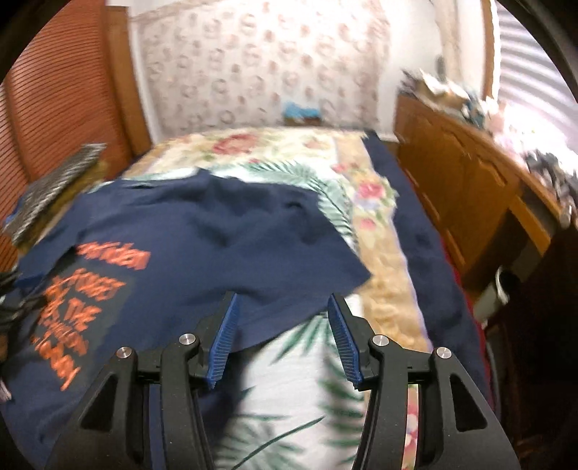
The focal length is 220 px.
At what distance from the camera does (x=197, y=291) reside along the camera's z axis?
0.18 m

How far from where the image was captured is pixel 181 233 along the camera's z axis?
234mm

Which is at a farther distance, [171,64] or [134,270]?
[171,64]

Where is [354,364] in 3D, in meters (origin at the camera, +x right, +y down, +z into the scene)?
(0.026, 0.044, 0.068)

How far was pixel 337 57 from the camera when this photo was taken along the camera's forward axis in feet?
4.51

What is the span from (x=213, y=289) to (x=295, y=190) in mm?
148

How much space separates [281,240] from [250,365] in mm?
112

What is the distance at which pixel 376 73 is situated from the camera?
4.612 ft

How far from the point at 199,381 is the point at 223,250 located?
0.15 metres

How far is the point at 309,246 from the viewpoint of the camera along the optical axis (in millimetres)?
202

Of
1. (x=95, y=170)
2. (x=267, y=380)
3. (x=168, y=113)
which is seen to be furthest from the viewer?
(x=168, y=113)

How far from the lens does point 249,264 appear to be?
0.622ft

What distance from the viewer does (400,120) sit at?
5.246 ft

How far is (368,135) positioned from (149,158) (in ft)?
4.39

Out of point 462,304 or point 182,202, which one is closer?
point 182,202

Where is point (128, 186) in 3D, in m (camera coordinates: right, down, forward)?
(-0.284, -0.098, 0.334)

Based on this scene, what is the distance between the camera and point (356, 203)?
0.69 metres
